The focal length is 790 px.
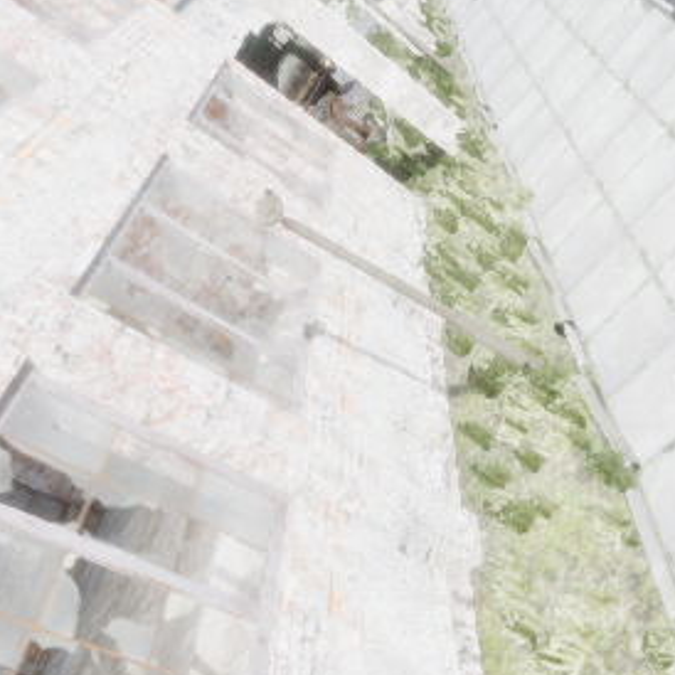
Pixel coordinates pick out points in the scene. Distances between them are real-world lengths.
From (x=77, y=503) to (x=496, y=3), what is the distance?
15045 millimetres

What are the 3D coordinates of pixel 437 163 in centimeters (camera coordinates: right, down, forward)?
(208, -341, 1586)

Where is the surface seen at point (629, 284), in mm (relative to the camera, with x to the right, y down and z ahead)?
(2915, -528, 7491)

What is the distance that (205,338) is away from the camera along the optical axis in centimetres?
1672

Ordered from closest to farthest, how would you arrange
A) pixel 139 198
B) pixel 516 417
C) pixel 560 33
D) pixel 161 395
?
pixel 161 395 → pixel 516 417 → pixel 139 198 → pixel 560 33

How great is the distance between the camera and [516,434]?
773cm

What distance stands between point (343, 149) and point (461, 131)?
2332 millimetres

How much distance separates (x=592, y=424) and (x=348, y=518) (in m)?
2.32

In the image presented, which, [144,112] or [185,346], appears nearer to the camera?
[144,112]

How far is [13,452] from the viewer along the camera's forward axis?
60.5 ft

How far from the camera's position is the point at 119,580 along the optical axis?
14159 millimetres

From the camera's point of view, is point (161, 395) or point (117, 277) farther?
point (117, 277)

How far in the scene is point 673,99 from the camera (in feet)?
28.7

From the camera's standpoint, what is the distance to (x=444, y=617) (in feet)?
21.6

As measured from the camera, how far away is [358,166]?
14.2 meters

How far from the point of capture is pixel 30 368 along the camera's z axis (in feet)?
20.6

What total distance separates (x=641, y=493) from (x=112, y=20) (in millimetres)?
10292

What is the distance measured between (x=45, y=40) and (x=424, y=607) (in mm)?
7377

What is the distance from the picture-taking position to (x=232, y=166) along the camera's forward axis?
10341 millimetres

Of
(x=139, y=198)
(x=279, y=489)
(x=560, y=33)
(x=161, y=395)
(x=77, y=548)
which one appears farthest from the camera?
(x=560, y=33)

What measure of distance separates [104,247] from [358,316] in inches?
121

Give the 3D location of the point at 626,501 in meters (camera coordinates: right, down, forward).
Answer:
(2.29, 1.30, 5.85)
